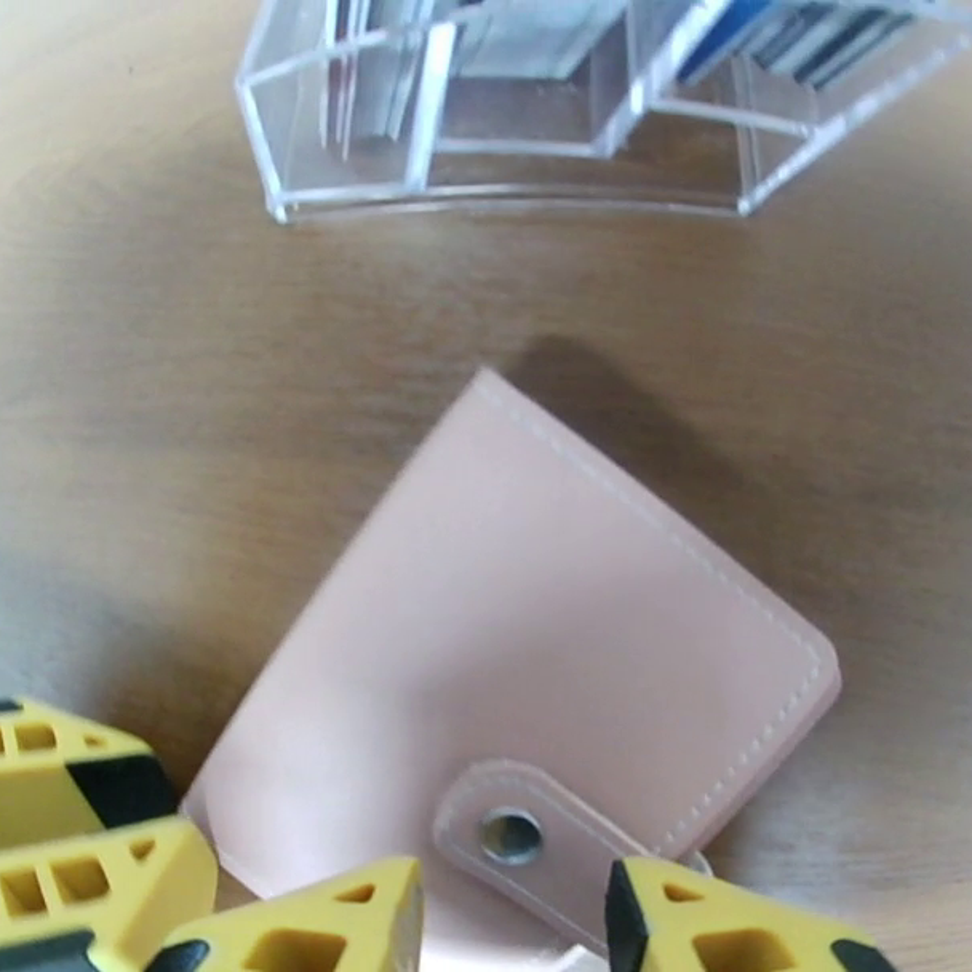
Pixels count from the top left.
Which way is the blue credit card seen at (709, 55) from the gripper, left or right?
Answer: right
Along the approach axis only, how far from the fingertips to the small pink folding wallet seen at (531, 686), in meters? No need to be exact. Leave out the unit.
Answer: 0.02
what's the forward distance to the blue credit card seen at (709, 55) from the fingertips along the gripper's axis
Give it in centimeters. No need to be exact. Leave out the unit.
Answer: 4
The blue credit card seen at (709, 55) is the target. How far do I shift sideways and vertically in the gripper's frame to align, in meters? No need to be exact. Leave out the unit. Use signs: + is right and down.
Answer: [0.02, -0.11]
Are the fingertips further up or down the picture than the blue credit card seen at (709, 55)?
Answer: down
